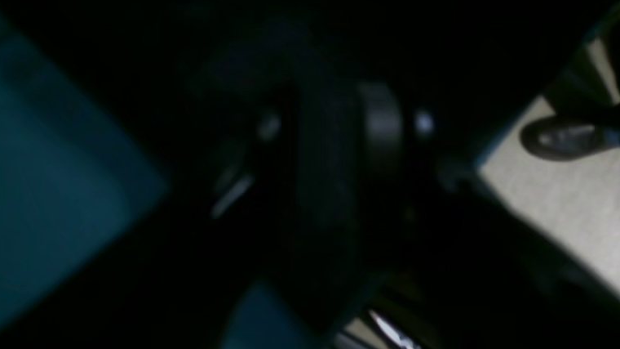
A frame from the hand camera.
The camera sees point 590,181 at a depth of one hundred nineteen centimetres.
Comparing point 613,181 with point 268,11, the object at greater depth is point 613,181.
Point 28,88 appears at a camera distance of seventeen centimetres.
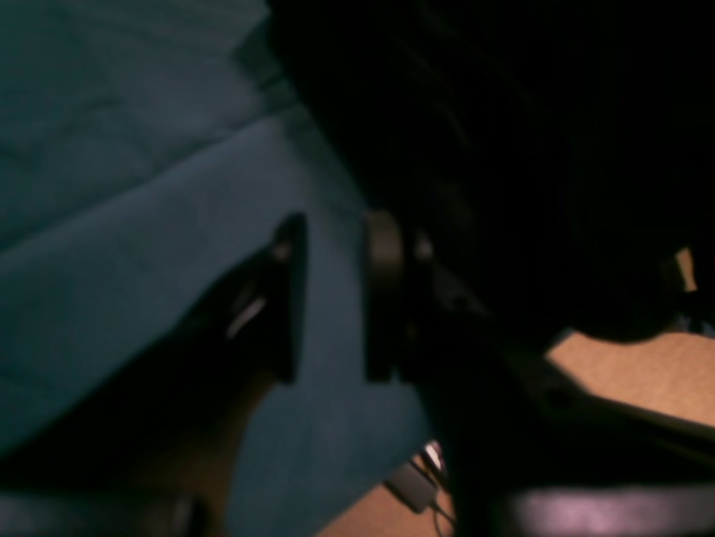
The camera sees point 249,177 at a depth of nineteen centimetres.
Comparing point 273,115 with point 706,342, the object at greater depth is point 706,342.
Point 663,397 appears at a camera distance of one hundred eighteen centimetres.
